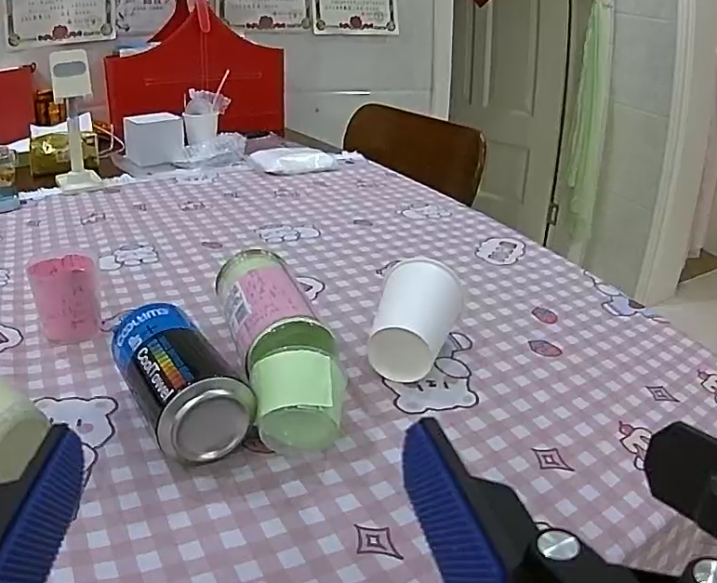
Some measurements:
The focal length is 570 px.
Guess how far the table near (x=590, y=406) is from the lens. Give it in m.
Answer:
0.432 m.
Guess how far the pink cup is from the lens. Give it in m.
Answer:
0.428 m.
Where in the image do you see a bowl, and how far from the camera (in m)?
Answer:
Not in this picture.
At which pixel can you see a blue can, and how far away, in m?
Answer:
(x=180, y=378), 0.321 m
Which of these two is further from the camera: the surface at (x=416, y=192), the surface at (x=484, y=99)?
Answer:
The surface at (x=484, y=99).
Seen from the camera, which is farther off, the surface at (x=457, y=184) or the surface at (x=484, y=205)?
Answer:
The surface at (x=484, y=205).
